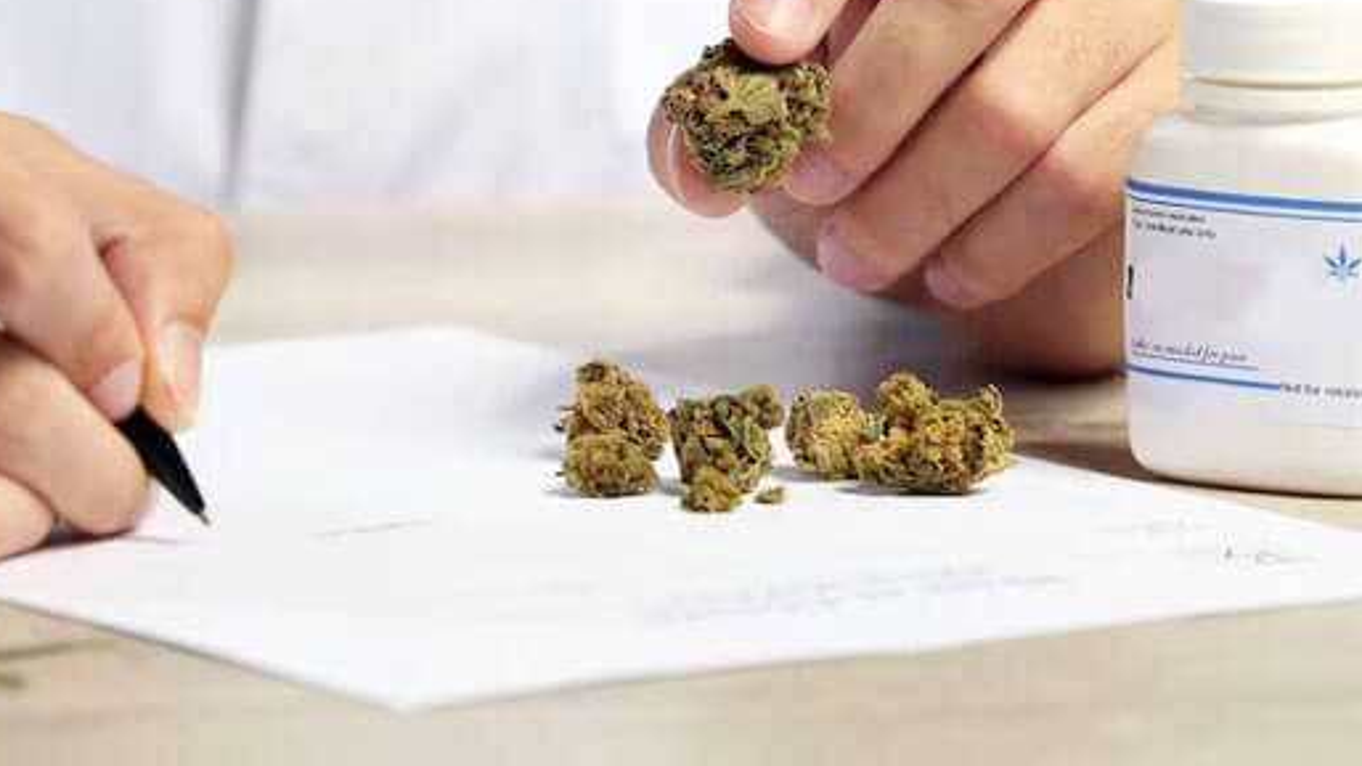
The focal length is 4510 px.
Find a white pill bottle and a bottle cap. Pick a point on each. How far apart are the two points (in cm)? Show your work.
White pill bottle: pixel (1289, 261), depth ≈ 76.2 cm
Bottle cap: pixel (1294, 41), depth ≈ 75.0 cm
Difference in the image plane ≈ 3.7 cm
Depth difference = 76.2 - 75.0 = 1.2 cm
Total distance = √(difference in the image plane² + depth difference²) = √(3.7² + 1.2²) = 3.9 cm
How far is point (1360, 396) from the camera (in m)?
0.764
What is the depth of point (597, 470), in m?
0.774
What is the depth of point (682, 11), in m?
1.113
